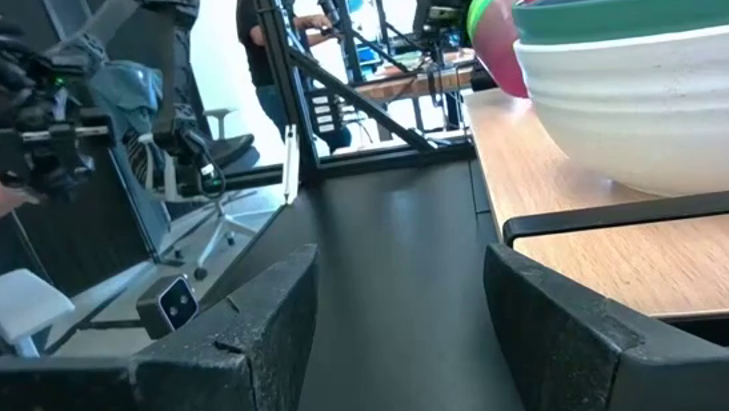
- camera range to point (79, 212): 2855mm
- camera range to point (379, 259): 519mm
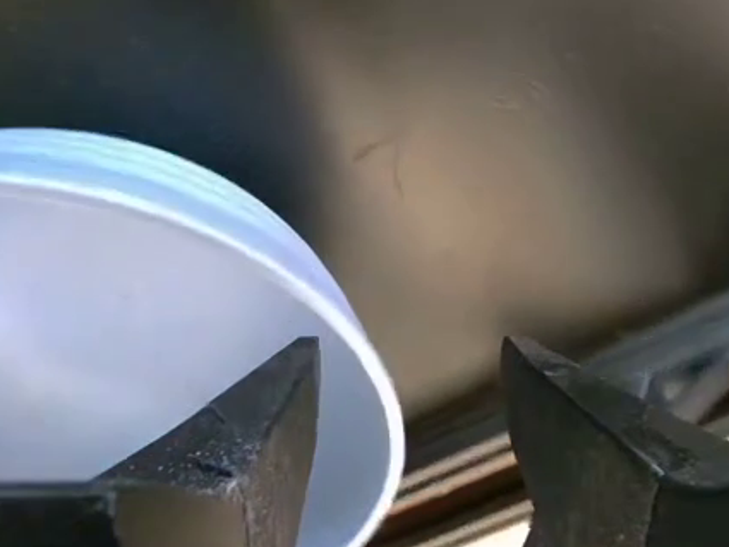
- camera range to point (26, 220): 141mm
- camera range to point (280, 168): 164mm
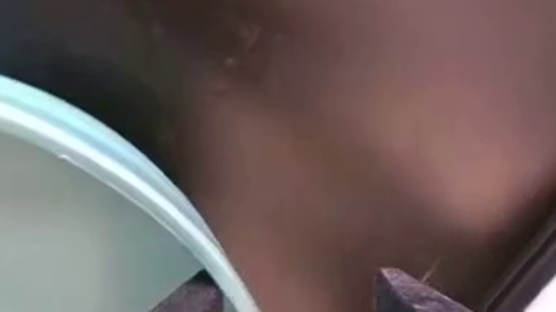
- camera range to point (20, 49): 145mm
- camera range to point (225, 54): 156mm
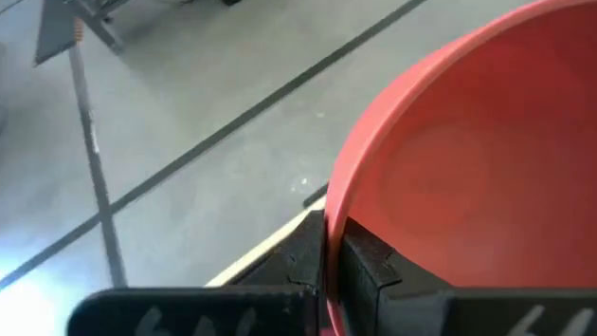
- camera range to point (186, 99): 2066mm
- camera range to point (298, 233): 86mm
